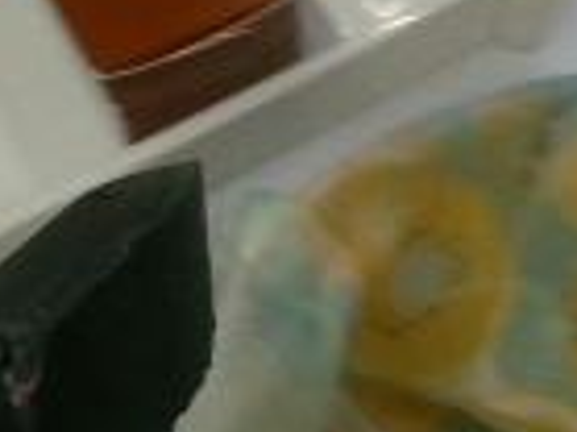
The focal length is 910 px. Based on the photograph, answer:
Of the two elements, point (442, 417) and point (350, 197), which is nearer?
point (350, 197)

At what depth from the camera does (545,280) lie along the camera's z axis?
0.648 ft

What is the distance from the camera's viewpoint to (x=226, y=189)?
24.3 cm

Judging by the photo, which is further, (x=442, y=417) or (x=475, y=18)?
(x=475, y=18)

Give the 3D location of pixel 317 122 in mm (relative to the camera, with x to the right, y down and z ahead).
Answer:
(9, -25, 241)

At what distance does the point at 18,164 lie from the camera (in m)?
0.256

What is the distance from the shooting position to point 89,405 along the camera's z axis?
0.076m

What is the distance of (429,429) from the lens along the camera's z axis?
208 millimetres

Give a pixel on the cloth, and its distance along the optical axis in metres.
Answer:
(574, 363), 0.191 metres

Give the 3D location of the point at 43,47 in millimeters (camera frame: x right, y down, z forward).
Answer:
(-67, -48, 273)

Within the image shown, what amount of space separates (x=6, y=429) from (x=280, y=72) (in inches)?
6.29

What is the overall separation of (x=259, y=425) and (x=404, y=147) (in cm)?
5.3

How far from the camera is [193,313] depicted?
9.3 cm

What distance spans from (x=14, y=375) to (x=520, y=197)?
0.139 m

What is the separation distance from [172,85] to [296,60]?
3.3 centimetres

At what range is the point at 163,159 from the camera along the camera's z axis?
8.48 inches

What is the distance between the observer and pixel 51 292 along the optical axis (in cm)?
7.4

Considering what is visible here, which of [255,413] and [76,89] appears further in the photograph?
[76,89]
